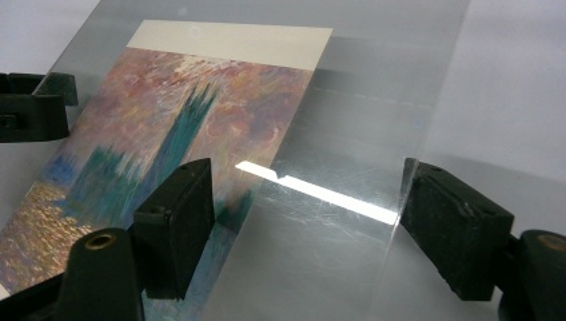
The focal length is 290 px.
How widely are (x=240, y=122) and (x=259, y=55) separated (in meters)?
0.035

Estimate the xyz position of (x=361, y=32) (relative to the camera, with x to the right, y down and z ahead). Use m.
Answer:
(0.039, -0.063, 0.143)

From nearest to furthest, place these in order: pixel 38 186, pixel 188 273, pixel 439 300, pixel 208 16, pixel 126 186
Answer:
pixel 188 273 < pixel 439 300 < pixel 126 186 < pixel 38 186 < pixel 208 16

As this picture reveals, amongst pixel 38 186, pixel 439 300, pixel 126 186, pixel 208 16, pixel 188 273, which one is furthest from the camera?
pixel 208 16

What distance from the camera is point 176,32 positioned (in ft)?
0.540

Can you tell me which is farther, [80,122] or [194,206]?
[80,122]

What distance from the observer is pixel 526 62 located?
0.111 m

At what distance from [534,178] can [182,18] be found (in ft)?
0.705

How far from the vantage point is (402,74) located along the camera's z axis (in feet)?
0.418

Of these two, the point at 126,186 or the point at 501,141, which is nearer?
the point at 501,141

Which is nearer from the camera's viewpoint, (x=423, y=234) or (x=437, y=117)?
(x=423, y=234)

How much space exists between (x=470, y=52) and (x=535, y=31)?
0.022 m

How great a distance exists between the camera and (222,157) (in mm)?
115

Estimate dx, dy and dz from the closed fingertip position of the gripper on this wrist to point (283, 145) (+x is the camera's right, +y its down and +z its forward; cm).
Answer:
(-0.8, -1.2, -0.3)

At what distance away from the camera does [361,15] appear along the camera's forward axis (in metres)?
0.146

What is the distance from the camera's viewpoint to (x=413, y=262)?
113mm

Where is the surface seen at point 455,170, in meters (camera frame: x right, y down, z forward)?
(0.068, 0.004, 0.114)

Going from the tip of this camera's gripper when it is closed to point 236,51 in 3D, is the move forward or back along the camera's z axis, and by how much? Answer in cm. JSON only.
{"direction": "forward", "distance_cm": 2.6}

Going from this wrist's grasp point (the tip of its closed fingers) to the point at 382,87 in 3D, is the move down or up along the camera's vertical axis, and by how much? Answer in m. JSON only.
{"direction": "up", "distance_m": 0.038}

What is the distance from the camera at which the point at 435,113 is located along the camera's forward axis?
0.120 metres

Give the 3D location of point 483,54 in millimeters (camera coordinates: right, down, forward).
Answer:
(83, -43, 118)

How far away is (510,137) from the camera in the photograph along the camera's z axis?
0.355 feet

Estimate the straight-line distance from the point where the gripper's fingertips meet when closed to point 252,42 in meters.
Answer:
0.071

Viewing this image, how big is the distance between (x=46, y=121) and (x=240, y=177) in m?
0.107

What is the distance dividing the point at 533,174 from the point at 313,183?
0.079 m

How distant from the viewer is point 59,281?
6.0 cm

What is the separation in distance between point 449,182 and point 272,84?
0.075m
